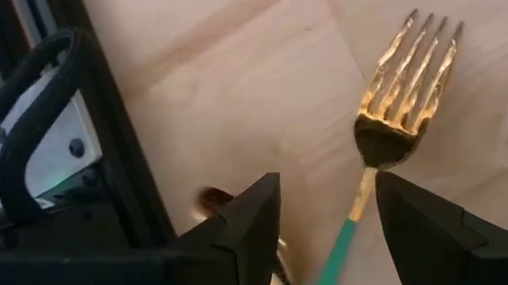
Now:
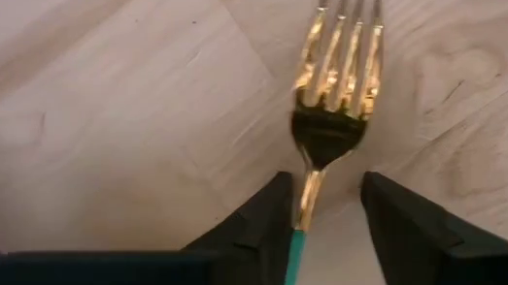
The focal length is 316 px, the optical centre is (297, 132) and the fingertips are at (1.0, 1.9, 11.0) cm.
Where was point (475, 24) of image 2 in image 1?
out of view
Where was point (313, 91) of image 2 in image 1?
[380, 101]
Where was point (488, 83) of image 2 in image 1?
out of view
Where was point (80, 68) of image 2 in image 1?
[224, 55]
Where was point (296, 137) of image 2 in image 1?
[357, 138]
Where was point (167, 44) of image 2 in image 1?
[285, 43]
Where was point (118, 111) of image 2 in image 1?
[242, 91]
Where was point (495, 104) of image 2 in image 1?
out of view
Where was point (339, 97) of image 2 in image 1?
[401, 110]
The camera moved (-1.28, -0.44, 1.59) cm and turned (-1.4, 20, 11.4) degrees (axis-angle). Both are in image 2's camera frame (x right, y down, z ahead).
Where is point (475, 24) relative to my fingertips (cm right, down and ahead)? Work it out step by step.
Same point in image 1: out of view, so can't triangulate
Estimated depth ≈ 9.6 cm
Right of the camera = (x − centre x) × depth / focal length = (475 − 297) × 9.6 / 316 = 5.4 cm
Down from the camera = (y − centre y) × depth / focal length = (24 − 132) × 9.6 / 316 = -3.3 cm
From the fingertips = (right, down, depth) − fingertips = (5.4, -3.3, 9.6) − (1.0, 1.9, 11.0) = (4.4, -5.2, -1.4) cm
Between the fingers? no
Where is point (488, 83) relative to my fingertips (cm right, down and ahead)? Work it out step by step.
Same point in image 1: out of view, so can't triangulate
Estimated depth ≈ 9.9 cm
Right of the camera = (x − centre x) × depth / focal length = (488 − 297) × 9.9 / 316 = 6.0 cm
Down from the camera = (y − centre y) × depth / focal length = (83 − 132) × 9.9 / 316 = -1.5 cm
From the fingertips = (right, down, depth) − fingertips = (6.0, -1.5, 9.9) − (1.0, 1.9, 11.0) = (5.0, -3.4, -1.1) cm
Between the fingers? no
